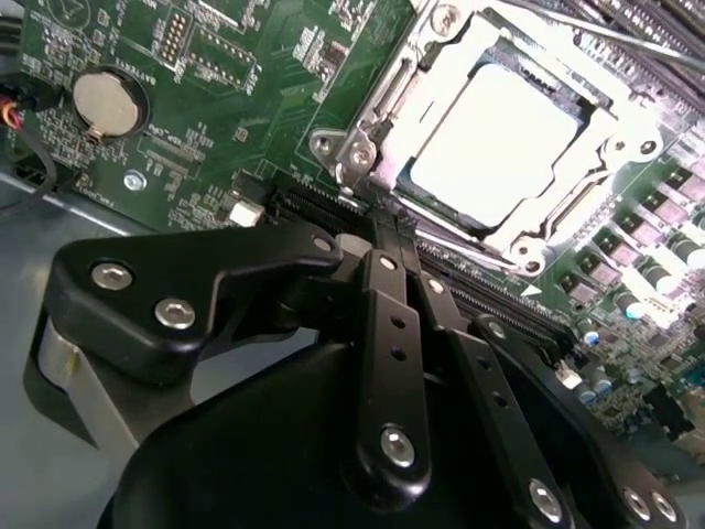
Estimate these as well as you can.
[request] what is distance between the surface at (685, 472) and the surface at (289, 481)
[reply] 0.217 meters
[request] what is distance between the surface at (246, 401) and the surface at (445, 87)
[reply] 0.107 meters
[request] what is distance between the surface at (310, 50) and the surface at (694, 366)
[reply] 0.214 meters
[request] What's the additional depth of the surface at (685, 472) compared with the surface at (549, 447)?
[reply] 0.100 meters
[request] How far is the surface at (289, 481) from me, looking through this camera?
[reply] 0.059 meters
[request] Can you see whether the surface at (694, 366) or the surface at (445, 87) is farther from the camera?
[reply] The surface at (694, 366)
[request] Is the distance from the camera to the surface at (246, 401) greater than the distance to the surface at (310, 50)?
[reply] No
